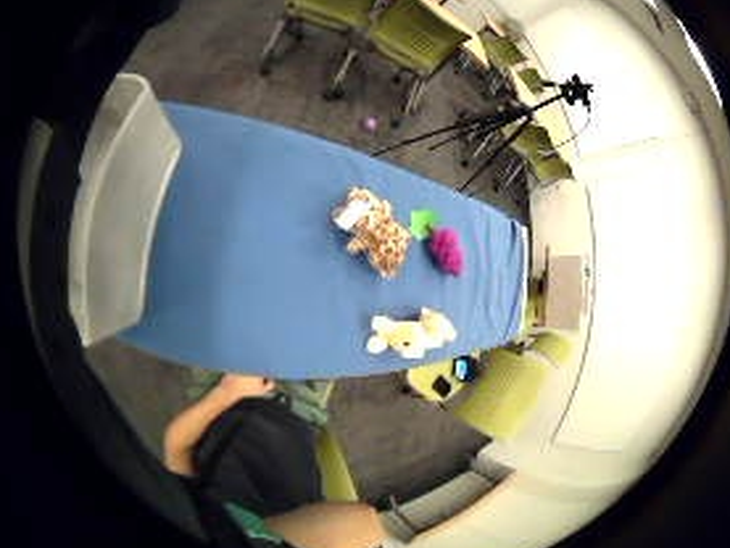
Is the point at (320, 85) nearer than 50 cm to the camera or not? no
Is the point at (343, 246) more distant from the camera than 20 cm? yes
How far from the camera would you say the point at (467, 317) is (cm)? 53.2 cm
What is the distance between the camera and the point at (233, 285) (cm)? 29.6 cm
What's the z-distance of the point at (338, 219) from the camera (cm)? 27.7 cm
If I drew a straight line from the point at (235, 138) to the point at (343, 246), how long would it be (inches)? 11.7 in
